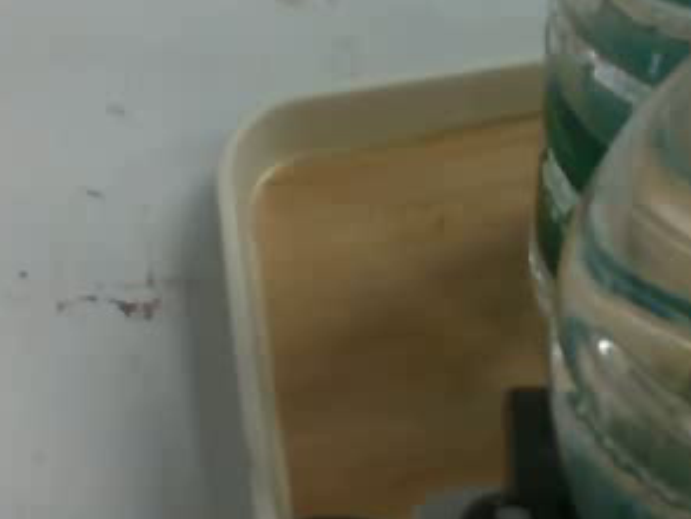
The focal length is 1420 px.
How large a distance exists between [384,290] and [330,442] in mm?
36

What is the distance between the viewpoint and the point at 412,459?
0.287 metres

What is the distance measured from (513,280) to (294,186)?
53mm

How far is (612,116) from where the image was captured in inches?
8.16

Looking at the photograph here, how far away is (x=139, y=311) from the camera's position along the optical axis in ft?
1.011

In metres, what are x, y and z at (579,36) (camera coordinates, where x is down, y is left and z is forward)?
(-0.033, -0.034, 0.205)

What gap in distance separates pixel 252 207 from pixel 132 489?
6.5 centimetres

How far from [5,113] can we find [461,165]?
10.4 centimetres

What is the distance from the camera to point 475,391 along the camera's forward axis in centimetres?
29.3

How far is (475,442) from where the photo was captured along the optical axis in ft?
0.943

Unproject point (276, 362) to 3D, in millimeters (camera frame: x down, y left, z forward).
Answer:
(21, 14, 298)

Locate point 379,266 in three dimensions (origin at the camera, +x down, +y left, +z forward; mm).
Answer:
(2, -7, 307)

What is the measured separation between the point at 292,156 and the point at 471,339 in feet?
0.193

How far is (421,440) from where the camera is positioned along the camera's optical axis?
0.947 ft

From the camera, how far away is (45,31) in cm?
34.3

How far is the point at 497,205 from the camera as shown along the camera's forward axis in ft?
1.025

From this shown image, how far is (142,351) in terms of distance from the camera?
0.996 ft
